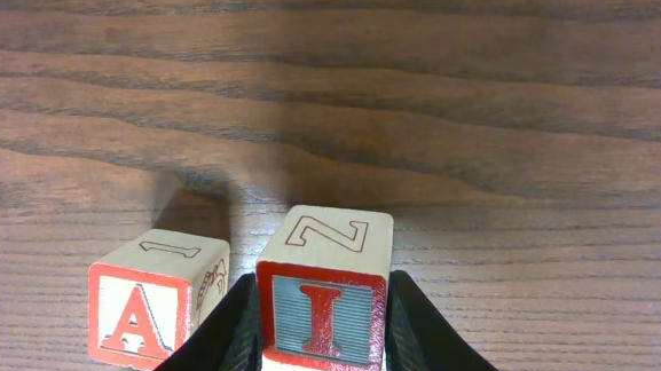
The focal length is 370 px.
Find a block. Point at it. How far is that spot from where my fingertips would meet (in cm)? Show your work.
Where the fingertips would meet: pixel (316, 302), depth ≈ 9.5 cm
Block: pixel (324, 259), depth ≈ 8.4 cm
Ahead = object depth − fingertip depth = 8.4 − 9.5 = -1.1 cm
Right of the fingertips ≈ 0.2 cm
Down from the fingertips ≈ -1.4 cm
Straight-line distance = √(ahead² + right² + down²) = √((-1.1)² + 0.2² + (-1.4)²) = 1.8 cm
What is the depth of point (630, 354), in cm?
11.7
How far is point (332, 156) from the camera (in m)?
0.119
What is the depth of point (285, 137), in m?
0.120
